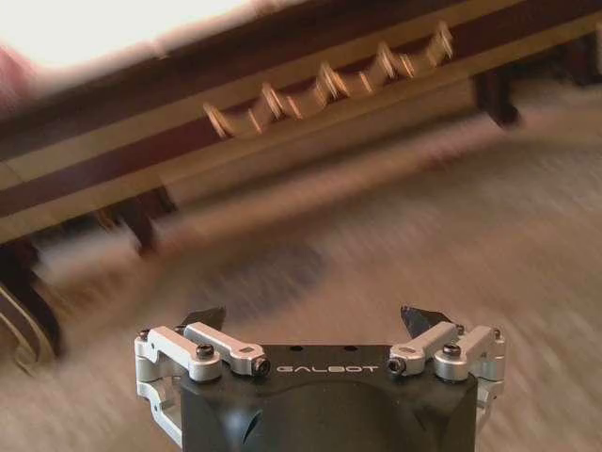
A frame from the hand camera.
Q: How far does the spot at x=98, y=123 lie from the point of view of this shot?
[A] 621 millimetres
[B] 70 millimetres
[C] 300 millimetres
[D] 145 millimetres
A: [A]
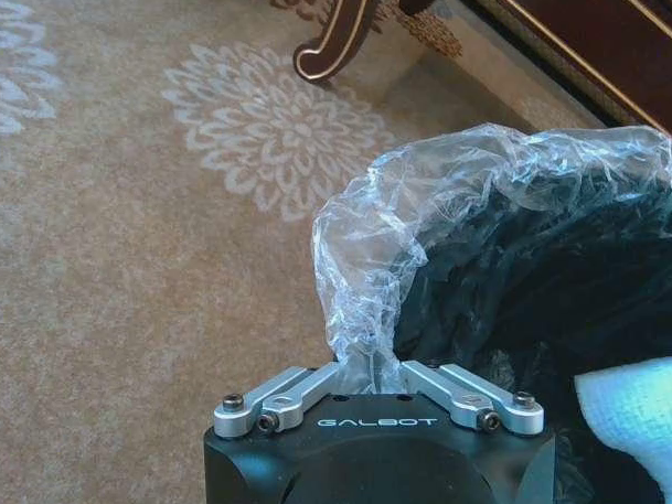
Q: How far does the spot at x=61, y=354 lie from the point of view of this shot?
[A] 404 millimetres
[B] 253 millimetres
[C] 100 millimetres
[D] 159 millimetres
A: [A]
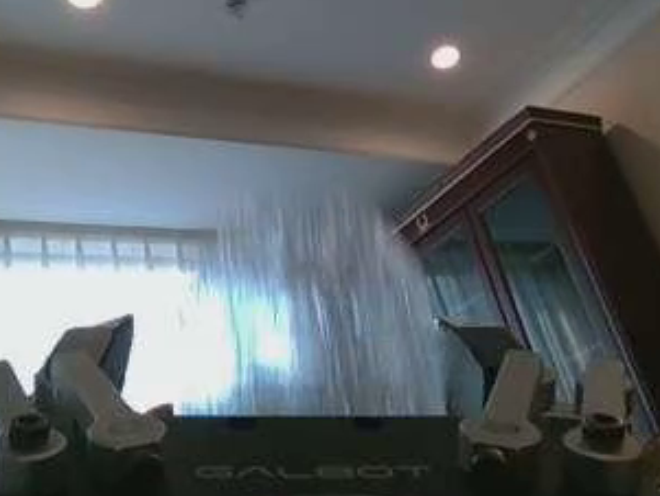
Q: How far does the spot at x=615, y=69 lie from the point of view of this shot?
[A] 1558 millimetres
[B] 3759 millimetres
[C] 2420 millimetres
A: [B]
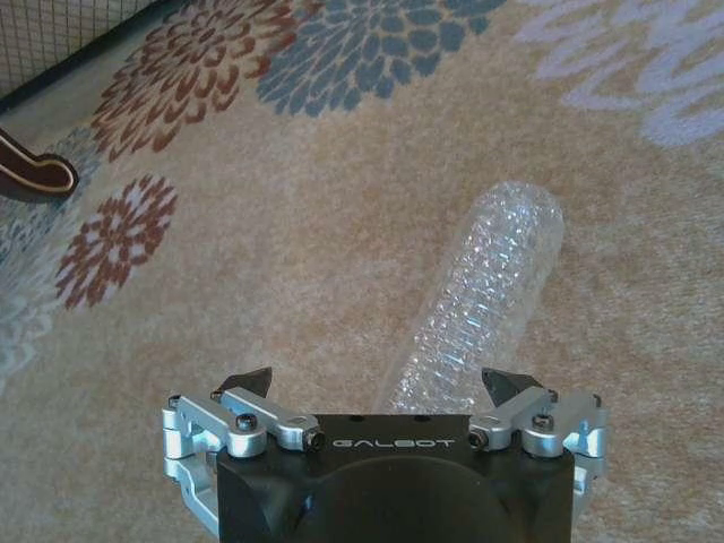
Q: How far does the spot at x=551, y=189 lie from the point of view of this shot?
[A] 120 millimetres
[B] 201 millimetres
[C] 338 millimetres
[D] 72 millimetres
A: [C]
